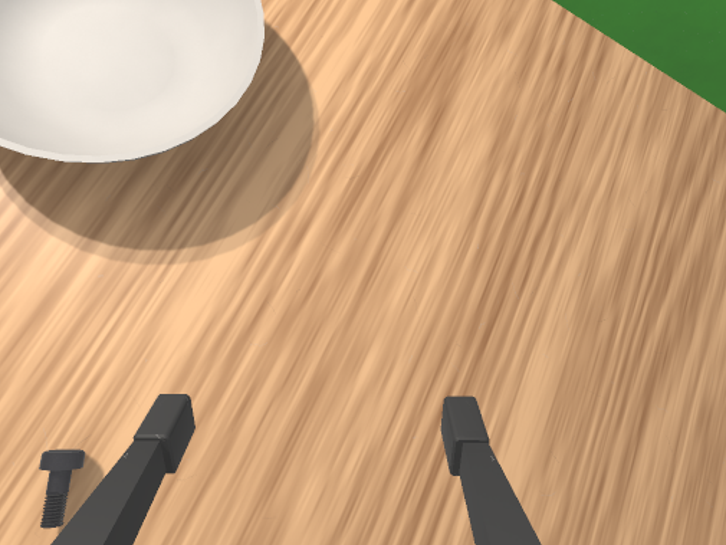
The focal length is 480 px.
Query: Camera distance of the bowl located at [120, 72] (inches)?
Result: Around 9.5 inches.
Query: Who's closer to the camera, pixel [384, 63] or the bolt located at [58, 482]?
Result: The bolt located at [58, 482] is closer to the camera.
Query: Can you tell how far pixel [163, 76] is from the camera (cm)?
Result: It's about 24.6 centimeters away.
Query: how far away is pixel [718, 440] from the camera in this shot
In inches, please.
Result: Looks like 11.0 inches.
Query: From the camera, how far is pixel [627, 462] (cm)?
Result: Looks like 26.2 centimeters.
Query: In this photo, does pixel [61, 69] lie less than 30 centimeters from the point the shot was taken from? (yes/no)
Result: Yes
